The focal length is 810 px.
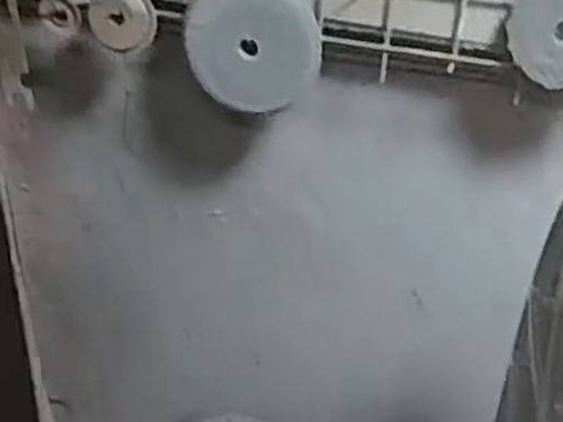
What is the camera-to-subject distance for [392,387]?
812 millimetres

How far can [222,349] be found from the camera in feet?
2.75

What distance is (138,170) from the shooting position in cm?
77.1

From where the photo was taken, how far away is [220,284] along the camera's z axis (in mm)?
808

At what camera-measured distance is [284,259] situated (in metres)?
0.79

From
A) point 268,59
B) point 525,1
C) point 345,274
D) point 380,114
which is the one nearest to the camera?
point 525,1

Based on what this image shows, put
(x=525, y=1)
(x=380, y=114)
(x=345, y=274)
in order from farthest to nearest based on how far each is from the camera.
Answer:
(x=345, y=274) → (x=380, y=114) → (x=525, y=1)

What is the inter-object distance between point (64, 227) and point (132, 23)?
0.25 m

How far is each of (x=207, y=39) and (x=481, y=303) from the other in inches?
13.94

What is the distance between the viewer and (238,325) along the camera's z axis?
2.707 feet

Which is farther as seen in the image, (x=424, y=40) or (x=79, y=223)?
(x=79, y=223)

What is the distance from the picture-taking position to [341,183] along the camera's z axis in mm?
753

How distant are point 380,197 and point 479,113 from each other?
0.13 metres

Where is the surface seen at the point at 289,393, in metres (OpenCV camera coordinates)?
(0.008, 0.190, 0.832)

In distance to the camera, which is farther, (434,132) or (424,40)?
(434,132)

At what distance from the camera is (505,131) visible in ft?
2.21

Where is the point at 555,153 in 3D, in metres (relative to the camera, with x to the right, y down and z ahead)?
(0.232, -0.049, 0.671)

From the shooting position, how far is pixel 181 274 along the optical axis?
813mm

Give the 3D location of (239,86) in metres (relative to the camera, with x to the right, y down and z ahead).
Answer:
(-0.033, -0.098, 0.645)

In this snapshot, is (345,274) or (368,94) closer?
(368,94)

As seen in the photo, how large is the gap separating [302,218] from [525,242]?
210 mm

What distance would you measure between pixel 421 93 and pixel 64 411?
571 mm

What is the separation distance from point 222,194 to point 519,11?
0.33 m
